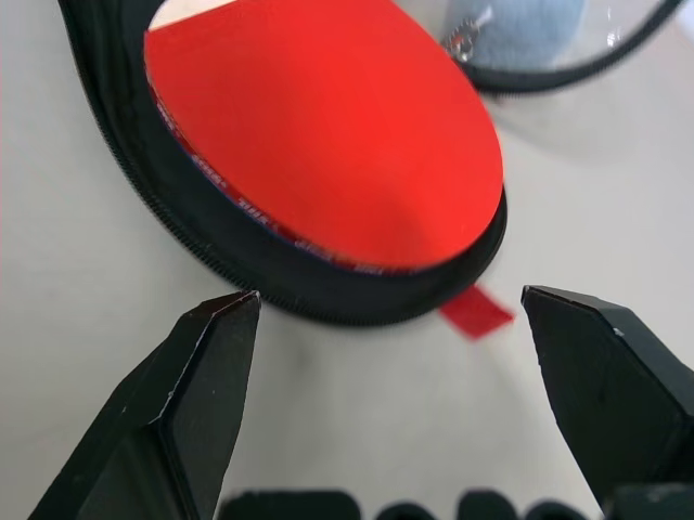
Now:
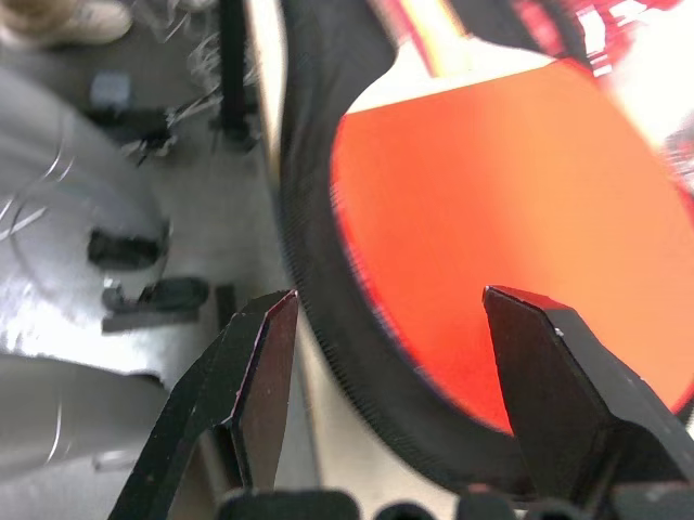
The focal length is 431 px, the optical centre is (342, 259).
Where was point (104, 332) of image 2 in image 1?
out of view
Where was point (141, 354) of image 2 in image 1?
out of view
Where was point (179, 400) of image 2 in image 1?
on the gripper
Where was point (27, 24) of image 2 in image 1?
out of view
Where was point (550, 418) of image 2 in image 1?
on the gripper
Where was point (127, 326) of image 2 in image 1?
out of view
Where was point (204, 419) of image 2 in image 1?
on the gripper
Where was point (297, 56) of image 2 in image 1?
out of view
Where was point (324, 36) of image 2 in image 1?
out of view
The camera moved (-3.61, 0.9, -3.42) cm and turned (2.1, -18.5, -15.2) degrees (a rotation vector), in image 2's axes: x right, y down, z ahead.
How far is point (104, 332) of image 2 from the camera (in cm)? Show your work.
Same point in image 1: out of view, so can't triangulate
Depth by eye ≈ 84.6 cm
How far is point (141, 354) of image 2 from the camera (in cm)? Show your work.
Same point in image 1: out of view, so can't triangulate
Depth by eye ≈ 83.4 cm
